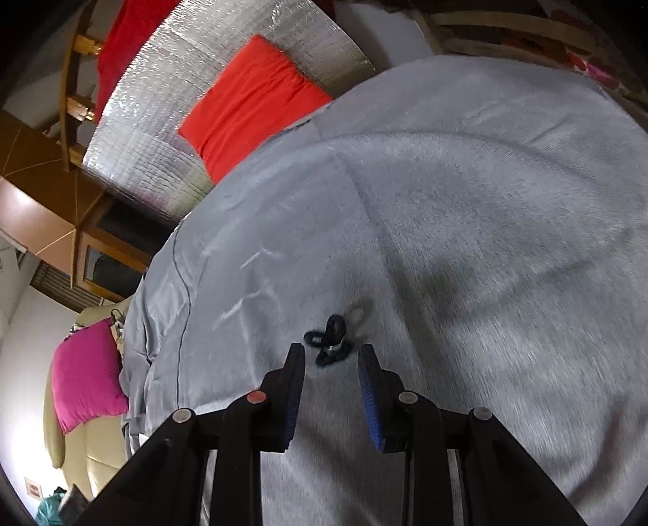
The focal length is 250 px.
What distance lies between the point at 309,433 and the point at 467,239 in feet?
0.55

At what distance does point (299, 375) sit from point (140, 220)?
1103 millimetres

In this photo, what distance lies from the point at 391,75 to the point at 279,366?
1.586 feet

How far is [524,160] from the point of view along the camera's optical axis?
0.12 m

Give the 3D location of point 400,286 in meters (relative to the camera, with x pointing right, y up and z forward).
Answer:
(0.049, -0.001, 0.163)

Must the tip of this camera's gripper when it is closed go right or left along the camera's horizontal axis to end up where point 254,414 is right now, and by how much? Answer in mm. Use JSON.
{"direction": "left", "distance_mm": 25}

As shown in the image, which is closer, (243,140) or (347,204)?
(347,204)

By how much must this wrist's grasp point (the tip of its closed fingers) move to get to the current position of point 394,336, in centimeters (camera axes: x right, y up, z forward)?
(4.1, 0.4, 2.3)

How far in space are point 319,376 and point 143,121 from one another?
36.95 inches

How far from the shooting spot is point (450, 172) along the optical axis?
162 mm

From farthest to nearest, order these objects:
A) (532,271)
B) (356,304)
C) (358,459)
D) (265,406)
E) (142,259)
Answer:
(142,259) → (356,304) → (358,459) → (532,271) → (265,406)

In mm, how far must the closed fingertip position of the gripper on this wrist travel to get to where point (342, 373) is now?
42

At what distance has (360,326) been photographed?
0.17 m

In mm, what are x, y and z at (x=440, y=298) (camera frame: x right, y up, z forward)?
(69, -8, 143)

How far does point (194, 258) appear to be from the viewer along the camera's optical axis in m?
0.49

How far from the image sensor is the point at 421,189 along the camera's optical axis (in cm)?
17.7

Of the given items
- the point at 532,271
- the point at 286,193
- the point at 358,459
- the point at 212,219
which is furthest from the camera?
the point at 212,219

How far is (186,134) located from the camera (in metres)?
0.60

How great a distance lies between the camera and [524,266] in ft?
0.36

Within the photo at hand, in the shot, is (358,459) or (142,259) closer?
(358,459)

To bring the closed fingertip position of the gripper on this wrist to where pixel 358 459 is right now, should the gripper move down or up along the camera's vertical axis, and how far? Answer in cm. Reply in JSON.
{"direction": "down", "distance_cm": 7.1}

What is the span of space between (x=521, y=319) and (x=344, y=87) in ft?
2.56

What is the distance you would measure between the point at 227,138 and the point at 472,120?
60.4cm

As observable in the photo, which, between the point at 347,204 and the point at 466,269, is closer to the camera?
the point at 466,269

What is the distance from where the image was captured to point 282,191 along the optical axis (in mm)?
342

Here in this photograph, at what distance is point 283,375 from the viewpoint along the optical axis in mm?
97

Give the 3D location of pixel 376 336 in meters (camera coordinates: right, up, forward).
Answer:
(0.032, -0.033, 0.160)
